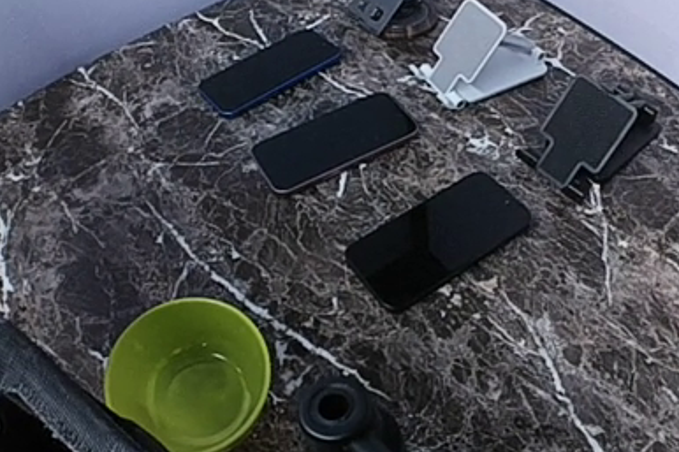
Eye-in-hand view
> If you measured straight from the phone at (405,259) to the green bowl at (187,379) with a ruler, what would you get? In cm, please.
Just about 18.8 centimetres.
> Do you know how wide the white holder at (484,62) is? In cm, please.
Probably around 8.9 centimetres.
